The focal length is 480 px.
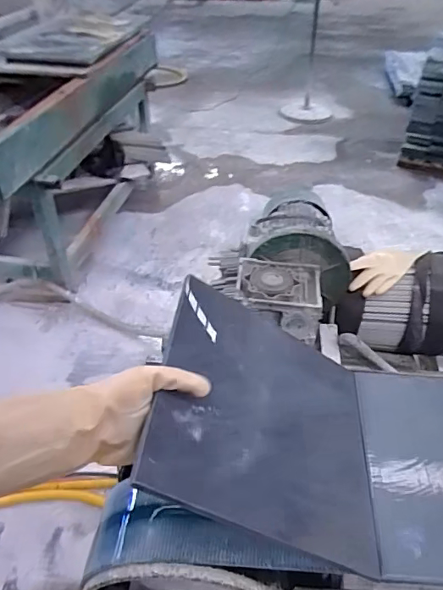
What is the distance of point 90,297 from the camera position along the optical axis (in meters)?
1.847

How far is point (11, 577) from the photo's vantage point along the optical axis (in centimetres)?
118.8

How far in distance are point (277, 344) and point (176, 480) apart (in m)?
0.283

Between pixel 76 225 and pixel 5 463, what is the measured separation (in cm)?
195.9

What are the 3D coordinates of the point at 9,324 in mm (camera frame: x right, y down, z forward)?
(-777, 113, 1820)

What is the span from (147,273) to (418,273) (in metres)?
1.256

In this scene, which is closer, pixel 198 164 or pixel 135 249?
pixel 135 249

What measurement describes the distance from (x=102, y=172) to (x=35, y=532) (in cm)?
147.4

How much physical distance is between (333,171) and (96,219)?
133.5 centimetres

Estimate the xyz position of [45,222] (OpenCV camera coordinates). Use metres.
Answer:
(-0.573, -0.236, 1.628)

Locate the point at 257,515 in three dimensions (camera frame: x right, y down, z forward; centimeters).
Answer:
(3.6, 21.5, 45.4)

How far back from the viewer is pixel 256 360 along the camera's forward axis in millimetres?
609

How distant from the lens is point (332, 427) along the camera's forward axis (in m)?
0.614

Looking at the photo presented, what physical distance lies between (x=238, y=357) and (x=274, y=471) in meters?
0.149

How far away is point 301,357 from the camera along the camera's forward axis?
0.681 m

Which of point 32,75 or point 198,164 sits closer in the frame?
point 32,75

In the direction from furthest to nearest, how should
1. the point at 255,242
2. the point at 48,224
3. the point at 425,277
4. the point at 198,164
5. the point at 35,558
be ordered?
1. the point at 198,164
2. the point at 48,224
3. the point at 35,558
4. the point at 425,277
5. the point at 255,242

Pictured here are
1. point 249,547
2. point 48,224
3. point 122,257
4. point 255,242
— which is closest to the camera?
point 249,547

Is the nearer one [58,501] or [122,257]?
[58,501]

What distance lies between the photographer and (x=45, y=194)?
1.585 meters

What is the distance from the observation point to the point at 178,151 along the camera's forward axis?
8.022 ft

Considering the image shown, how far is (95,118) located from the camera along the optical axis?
64.67 inches

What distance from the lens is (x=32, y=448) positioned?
42.9 centimetres
